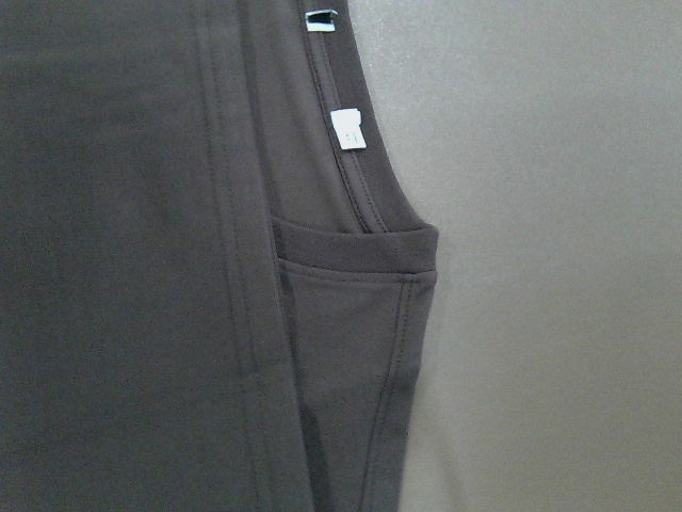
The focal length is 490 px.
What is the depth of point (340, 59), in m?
0.228
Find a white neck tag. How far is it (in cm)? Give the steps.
Location: (346, 120)
Edges: (345, 109), (351, 148)
Apparent size = sqrt((351 - 345)^2 + (148 - 109)^2) = 39 px
Actual size ≈ 1.8 cm
Depth = focal length * actual size / apparent size = 490 * 1.8 / 39 = 22.6 cm
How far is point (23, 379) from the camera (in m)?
0.192
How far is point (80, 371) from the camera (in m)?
0.194
